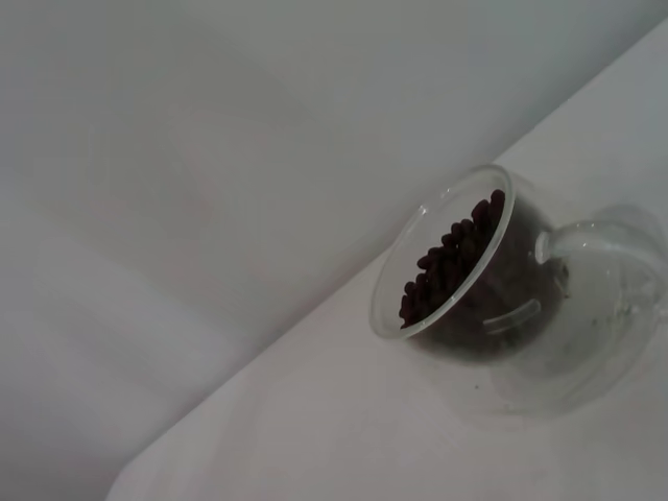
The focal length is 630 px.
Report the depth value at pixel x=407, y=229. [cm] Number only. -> 30.3
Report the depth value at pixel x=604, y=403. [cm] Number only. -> 24.6
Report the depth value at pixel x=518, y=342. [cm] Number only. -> 24.8
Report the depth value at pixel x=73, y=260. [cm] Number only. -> 61.2
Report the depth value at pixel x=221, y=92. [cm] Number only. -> 47.1
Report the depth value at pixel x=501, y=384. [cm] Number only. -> 30.3
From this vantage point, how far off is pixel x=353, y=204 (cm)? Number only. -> 52.3
